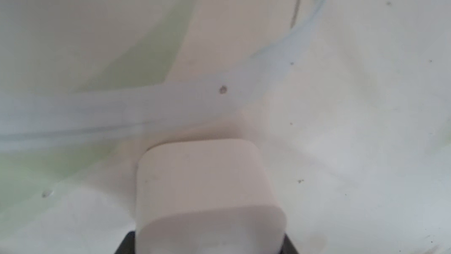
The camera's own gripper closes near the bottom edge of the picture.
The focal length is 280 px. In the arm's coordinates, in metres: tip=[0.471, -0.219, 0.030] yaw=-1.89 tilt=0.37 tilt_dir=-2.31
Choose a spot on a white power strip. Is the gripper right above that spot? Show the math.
White power strip: at (201, 181)
Spot straight below the gripper: (207, 248)
Offset right in the picture ≈ -0.001 m
Offset up in the picture ≈ 0.033 m
Picture right, in the arm's axes = (cos(yaw), sin(yaw)) = (cos(-1.89), sin(-1.89)) = (-0.314, -0.949)
Picture up, in the arm's axes = (-sin(yaw), cos(yaw)) = (0.949, -0.314)
Move = offset right × picture right + offset up × picture up = -0.001 × (-0.314, -0.949) + 0.033 × (0.949, -0.314) = (0.032, -0.009) m
Target = tip + move = (0.471, -0.219) + (0.032, -0.009) = (0.503, -0.228) m
Length of the move = √(0.032² + (-0.009)²) = 0.033 m
Lined up (within 0.02 m)? 0.033 ≥ 0.02, so no
